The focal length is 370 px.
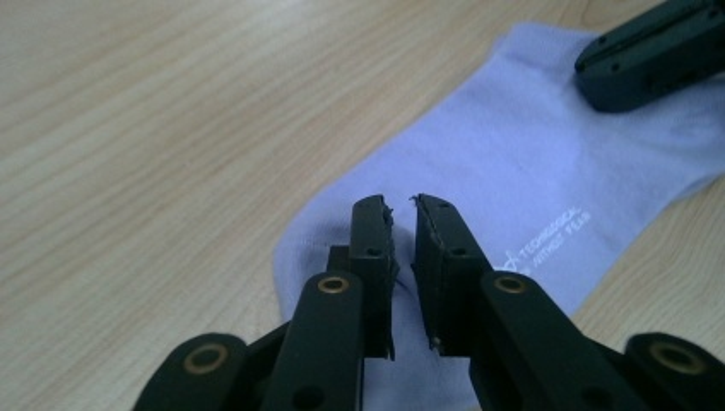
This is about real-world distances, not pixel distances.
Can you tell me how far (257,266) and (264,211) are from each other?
2.0cm

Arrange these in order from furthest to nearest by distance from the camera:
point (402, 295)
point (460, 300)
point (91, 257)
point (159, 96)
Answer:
point (159, 96)
point (91, 257)
point (402, 295)
point (460, 300)

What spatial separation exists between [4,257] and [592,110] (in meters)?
0.22

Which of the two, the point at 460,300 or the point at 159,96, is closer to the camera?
the point at 460,300

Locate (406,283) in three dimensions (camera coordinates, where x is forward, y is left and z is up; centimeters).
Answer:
(10.2, -1.2, -2.1)

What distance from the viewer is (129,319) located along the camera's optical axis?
0.11 m

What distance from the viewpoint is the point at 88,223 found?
0.12m

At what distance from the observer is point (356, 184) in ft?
0.44

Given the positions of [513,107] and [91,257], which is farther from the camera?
[513,107]

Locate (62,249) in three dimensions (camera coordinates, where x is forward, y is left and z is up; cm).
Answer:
(12.1, 9.9, -1.4)

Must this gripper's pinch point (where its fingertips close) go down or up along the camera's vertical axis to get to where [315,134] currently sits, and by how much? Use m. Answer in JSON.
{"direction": "up", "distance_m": 0.035}

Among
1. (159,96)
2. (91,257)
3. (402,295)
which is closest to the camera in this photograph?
(402,295)

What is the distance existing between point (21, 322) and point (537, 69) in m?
0.21

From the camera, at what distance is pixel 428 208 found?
0.09 metres

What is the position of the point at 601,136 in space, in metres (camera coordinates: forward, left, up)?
(0.148, -0.096, 0.028)

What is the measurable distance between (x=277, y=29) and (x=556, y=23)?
131 millimetres

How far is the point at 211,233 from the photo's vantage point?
12.6 centimetres

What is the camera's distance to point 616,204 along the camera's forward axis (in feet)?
0.45

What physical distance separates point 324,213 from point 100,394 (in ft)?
0.27

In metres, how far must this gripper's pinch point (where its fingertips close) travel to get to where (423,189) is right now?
0.02

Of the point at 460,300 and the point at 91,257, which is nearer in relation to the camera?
the point at 460,300

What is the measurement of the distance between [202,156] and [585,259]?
0.14m

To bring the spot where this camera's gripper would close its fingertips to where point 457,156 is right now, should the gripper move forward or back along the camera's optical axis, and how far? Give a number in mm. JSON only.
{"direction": "forward", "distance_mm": 29}

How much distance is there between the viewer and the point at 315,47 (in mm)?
161

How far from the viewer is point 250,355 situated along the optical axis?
6.0 cm

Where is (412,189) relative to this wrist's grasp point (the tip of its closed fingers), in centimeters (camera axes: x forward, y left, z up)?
(1.0, -0.7, 1.3)

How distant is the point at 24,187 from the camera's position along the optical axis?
12.9cm
